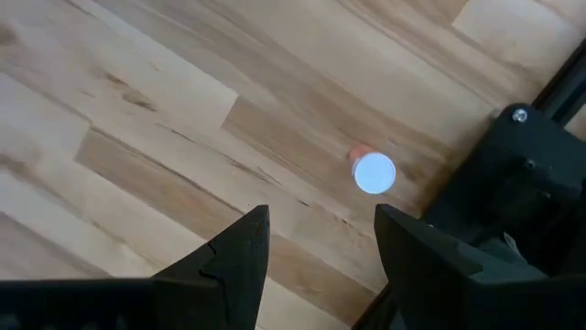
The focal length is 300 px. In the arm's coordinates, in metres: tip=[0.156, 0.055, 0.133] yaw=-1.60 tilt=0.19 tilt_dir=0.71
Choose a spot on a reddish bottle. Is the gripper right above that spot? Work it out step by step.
Reddish bottle: at (373, 171)
Where the gripper would land: (333, 148)
Error right in the image ≈ 0.026 m
Error up in the image ≈ -0.004 m
Image right, in the arm's axes = (cos(yaw), sin(yaw)) = (cos(-1.60), sin(-1.60)) = (-0.029, -1.000)
Image up, in the arm's axes = (-sin(yaw), cos(yaw)) = (1.000, -0.029)
Move = error right × image right + error up × image up = 0.026 × (-0.029, -1.000) + (-0.004) × (1.000, -0.029) = (-0.005, -0.026) m
Target = tip + move = (0.156, 0.055) + (-0.005, -0.026) = (0.151, 0.029) m
Distance to move = √((-0.005)² + (-0.026)²) = 0.026 m
Lined up (within 0.02 m)? 0.026 ≥ 0.02, so no
